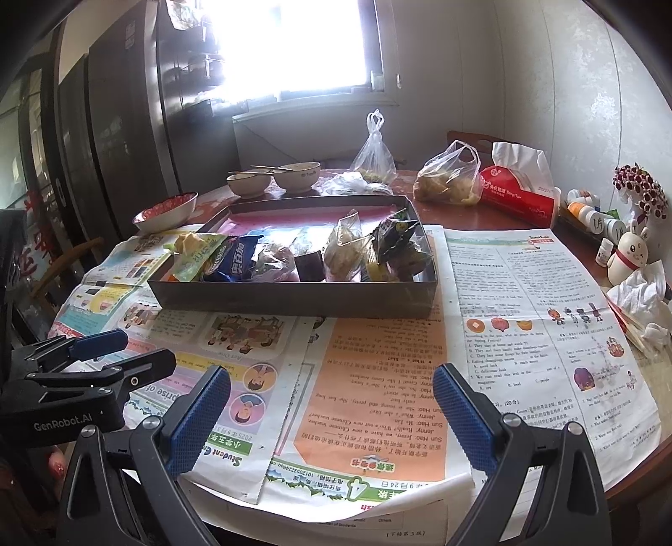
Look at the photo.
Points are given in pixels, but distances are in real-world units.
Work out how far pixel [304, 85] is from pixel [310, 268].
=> About 141.3 centimetres
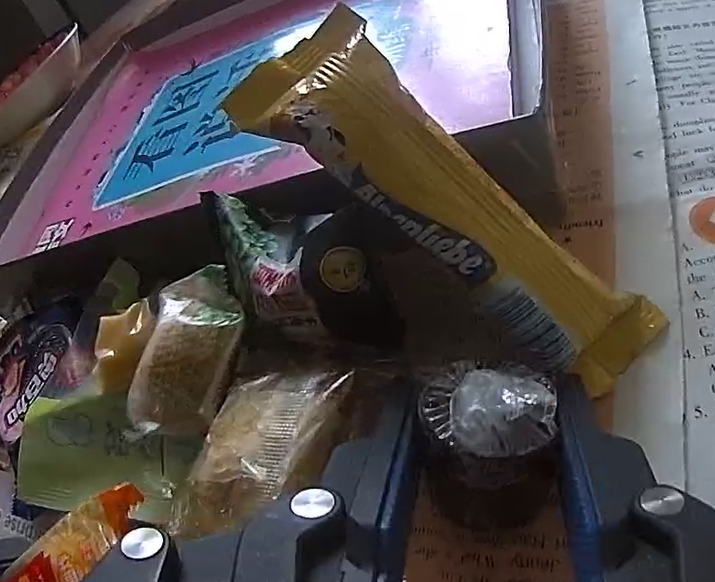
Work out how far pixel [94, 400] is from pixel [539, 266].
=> About 14.3 centimetres
